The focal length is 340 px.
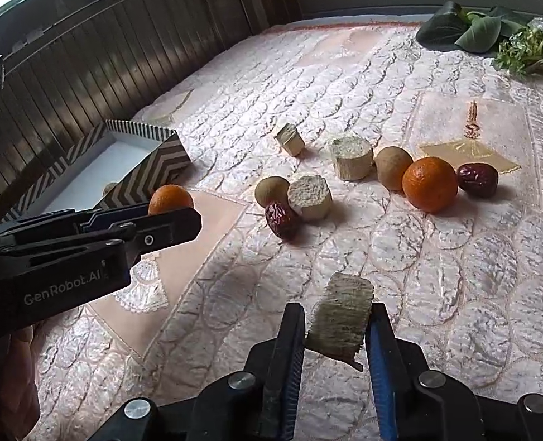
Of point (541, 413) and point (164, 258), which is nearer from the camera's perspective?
point (541, 413)

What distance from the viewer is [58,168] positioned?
1.361 ft

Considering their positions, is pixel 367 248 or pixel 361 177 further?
pixel 361 177

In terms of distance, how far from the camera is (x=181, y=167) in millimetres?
323

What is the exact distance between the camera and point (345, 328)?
0.363 feet

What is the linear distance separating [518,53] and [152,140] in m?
0.399

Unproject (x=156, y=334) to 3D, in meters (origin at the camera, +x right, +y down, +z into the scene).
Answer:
(-0.074, 0.070, 0.199)

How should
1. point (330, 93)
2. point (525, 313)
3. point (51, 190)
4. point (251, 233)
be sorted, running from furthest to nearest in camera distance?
point (51, 190), point (330, 93), point (251, 233), point (525, 313)

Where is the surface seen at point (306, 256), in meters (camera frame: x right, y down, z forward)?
(0.021, 0.021, 0.203)

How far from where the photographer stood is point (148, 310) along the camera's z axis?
0.215 meters

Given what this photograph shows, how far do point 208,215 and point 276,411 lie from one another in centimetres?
20.0

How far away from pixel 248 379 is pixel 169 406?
0.074 feet

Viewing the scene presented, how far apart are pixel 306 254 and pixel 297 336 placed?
0.105m

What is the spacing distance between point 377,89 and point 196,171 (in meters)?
0.198

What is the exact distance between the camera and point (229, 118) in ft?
1.233

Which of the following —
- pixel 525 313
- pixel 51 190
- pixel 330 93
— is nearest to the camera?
pixel 525 313

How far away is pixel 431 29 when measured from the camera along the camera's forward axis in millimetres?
365

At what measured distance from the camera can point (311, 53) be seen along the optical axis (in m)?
0.458

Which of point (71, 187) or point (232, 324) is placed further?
point (71, 187)

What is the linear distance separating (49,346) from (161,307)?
0.120 metres

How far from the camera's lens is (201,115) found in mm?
415

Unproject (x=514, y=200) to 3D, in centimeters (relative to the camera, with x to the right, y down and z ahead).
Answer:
(15.0, -1.4, 17.5)

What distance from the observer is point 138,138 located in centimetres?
38.9
